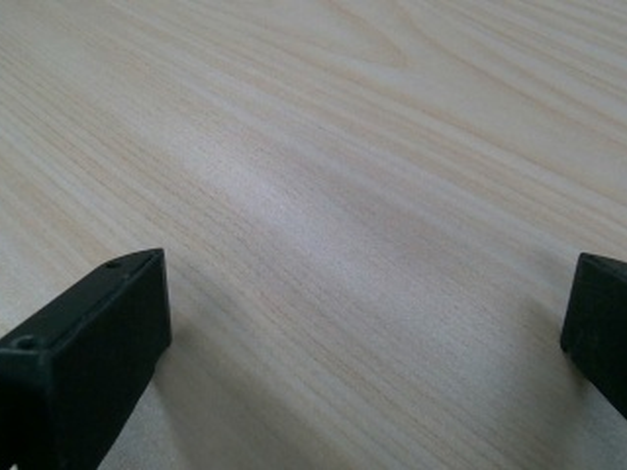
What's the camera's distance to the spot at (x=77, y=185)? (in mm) 120 mm.
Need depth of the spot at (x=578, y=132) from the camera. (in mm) 125 mm.
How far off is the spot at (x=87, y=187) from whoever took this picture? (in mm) 120 mm.
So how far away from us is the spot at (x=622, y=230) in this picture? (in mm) 110 mm.
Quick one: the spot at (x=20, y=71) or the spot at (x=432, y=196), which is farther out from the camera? The spot at (x=20, y=71).
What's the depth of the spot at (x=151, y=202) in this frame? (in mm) 117 mm.
